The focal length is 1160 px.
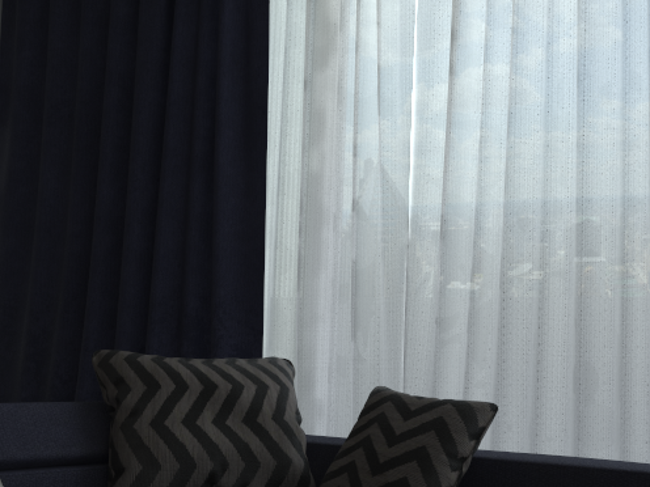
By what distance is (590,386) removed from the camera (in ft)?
11.3

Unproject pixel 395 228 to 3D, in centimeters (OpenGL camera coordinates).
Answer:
(24, 5, -398)

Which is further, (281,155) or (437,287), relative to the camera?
(281,155)

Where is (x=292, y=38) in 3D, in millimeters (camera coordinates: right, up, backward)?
(-118, 769, -4357)

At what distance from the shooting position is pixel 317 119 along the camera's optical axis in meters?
4.23

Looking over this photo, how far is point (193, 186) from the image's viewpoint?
4479 mm

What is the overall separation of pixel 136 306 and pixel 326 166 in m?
0.99

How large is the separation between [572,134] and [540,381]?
791mm

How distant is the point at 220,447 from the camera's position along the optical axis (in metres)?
3.07

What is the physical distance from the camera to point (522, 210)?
3669 mm

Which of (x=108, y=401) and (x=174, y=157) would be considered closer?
(x=108, y=401)

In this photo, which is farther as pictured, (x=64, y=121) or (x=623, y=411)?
(x=64, y=121)

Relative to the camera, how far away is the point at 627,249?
342cm

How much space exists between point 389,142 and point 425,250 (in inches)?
16.3

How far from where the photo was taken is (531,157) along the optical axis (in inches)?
145

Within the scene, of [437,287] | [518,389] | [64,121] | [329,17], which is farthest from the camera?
[64,121]

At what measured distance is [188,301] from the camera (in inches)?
175

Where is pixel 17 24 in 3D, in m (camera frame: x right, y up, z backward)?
(-1.35, 0.97, -5.22)

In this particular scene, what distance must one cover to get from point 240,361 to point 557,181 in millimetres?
1149

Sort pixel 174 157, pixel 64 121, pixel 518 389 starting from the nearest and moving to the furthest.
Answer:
pixel 518 389, pixel 174 157, pixel 64 121

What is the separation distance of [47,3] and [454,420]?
124 inches

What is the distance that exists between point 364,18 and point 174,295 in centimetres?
129

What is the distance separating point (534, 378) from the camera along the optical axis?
3580 mm
